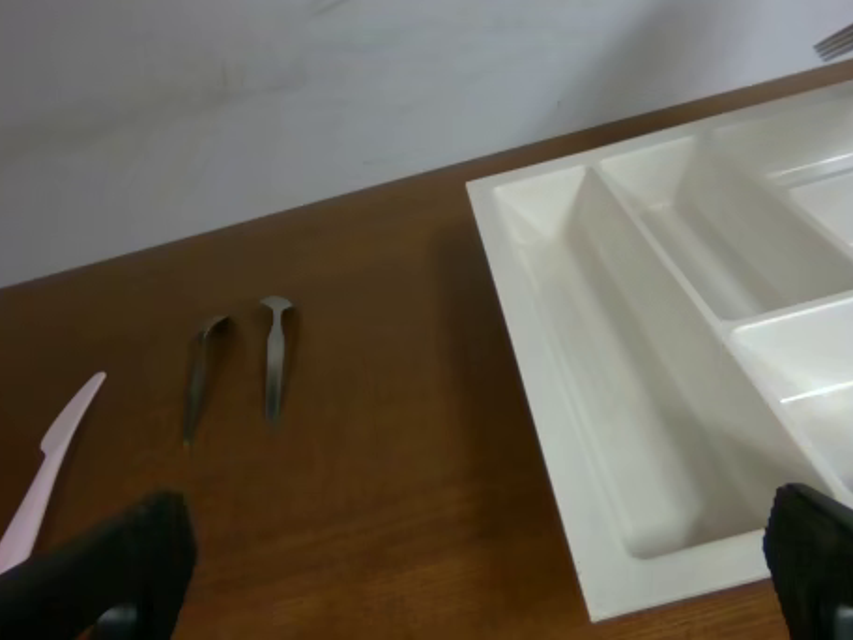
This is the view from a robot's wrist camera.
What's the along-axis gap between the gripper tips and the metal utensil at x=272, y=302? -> 35.7 centimetres.
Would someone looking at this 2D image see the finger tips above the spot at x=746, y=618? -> Yep.
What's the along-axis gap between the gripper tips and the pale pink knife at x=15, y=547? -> 16.6 centimetres.
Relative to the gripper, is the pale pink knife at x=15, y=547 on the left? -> Yep.
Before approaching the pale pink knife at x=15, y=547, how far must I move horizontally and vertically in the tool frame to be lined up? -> Left 25.8 centimetres; down 19.3 centimetres.
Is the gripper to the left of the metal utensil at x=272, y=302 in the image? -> Nope.
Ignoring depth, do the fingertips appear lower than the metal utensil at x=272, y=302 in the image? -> Yep.
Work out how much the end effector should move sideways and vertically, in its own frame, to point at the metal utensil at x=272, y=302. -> Left 16.8 centimetres; down 13.6 centimetres.
